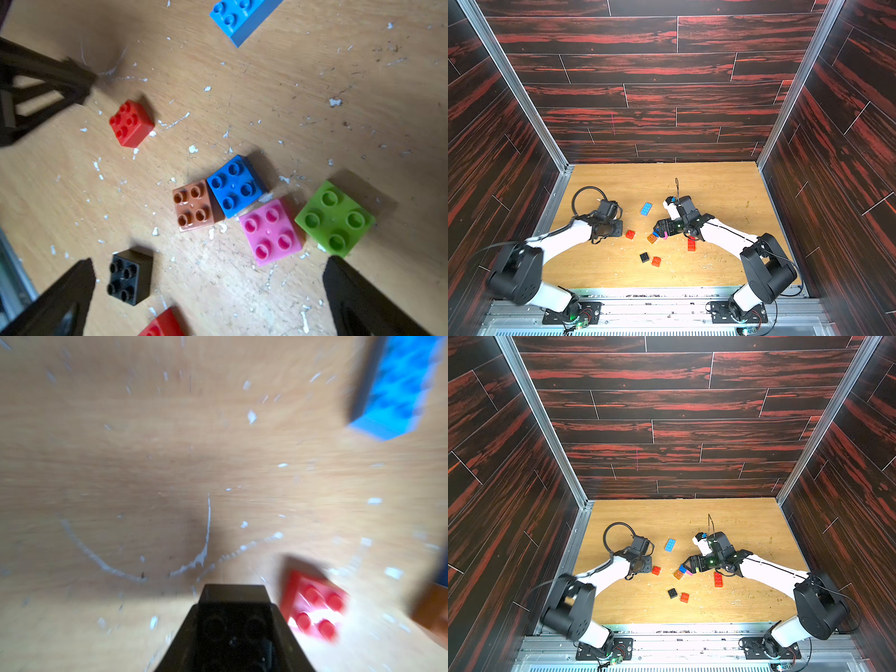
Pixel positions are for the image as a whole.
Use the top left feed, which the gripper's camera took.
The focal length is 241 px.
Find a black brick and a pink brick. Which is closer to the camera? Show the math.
Black brick: at (130, 278), depth: about 19.8 cm
Pink brick: at (271, 230), depth: about 15.8 cm
Compare the depths: 15.8 < 19.8
Closer: pink brick
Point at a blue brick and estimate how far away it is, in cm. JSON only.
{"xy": [236, 185], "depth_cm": 17.3}
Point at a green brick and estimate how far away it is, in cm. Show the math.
Pixel: (334, 218)
Opposite edges: (316, 241), (352, 198)
Size in the image = sqrt((352 - 316)^2 + (241 - 198)^2) = 56 px
Actual size: about 3.1 cm
Depth = focal length * actual size / size in the image = 241 * 3.1 / 56 = 13.3 cm
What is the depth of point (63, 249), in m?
0.275
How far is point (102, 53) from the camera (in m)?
0.295
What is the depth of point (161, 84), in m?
0.245
